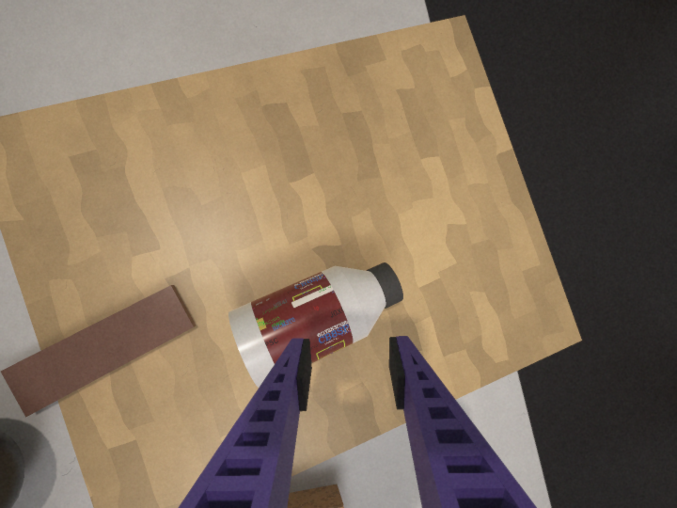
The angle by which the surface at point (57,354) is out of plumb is 90°.
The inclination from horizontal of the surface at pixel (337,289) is 30°.
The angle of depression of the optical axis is 78°.
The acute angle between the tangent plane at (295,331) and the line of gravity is 89°.
